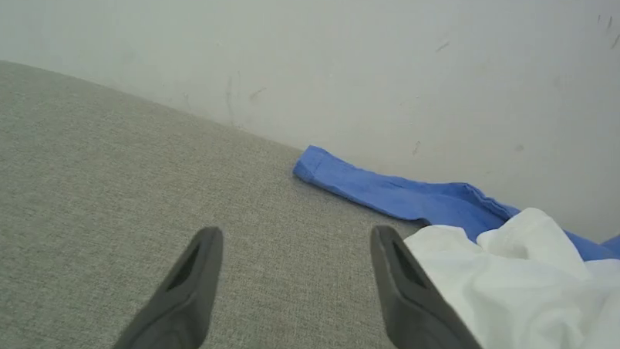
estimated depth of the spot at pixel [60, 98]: 0.338 m.
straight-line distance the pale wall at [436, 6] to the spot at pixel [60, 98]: 0.396 m.
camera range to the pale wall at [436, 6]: 0.428 m.
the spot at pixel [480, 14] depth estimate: 0.425 m.
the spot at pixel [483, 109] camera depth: 0.480 m.
